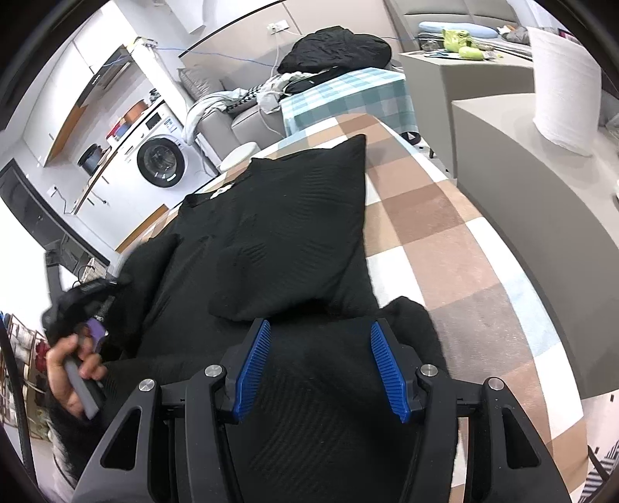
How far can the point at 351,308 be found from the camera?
18.0 centimetres

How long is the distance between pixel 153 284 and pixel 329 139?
1.367 feet

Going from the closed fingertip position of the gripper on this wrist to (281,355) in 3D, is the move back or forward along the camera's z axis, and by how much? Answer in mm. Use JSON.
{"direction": "forward", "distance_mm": 38}

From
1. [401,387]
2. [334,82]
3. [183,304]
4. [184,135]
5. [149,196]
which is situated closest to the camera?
[401,387]

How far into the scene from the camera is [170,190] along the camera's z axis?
207.9 cm

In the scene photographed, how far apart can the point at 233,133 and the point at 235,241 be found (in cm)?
172.7

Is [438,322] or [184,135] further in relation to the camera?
[184,135]

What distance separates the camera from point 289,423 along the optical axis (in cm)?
14.2

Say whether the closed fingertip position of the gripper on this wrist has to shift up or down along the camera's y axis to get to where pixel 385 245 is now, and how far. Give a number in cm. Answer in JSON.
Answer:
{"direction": "up", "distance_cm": 5.8}

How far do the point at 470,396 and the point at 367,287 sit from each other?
0.130 meters

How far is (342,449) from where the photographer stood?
0.402 ft

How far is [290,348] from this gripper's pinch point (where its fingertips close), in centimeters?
5.0

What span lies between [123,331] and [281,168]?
0.385 meters

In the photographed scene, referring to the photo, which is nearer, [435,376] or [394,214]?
[435,376]

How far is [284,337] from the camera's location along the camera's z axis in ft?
0.596

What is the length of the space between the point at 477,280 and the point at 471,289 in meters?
0.011

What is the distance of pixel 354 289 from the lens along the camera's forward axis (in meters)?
0.187

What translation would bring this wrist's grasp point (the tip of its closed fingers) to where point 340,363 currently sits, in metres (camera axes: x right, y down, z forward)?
(0.013, 0.026, 0.017)

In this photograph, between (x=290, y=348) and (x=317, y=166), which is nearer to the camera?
(x=290, y=348)

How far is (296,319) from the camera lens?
0.201 m

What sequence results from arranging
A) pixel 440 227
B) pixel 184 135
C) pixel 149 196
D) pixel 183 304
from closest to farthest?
pixel 440 227, pixel 183 304, pixel 184 135, pixel 149 196

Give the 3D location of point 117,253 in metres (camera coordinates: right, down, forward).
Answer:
(-3.023, -0.210, 2.606)

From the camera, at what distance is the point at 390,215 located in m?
0.245

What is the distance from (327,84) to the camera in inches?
45.57

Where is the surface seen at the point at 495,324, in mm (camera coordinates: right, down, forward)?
(136, 44, 141)

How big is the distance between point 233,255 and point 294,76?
1668 millimetres

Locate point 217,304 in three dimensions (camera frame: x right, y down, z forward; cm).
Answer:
(-10.8, 4.0, 23.7)
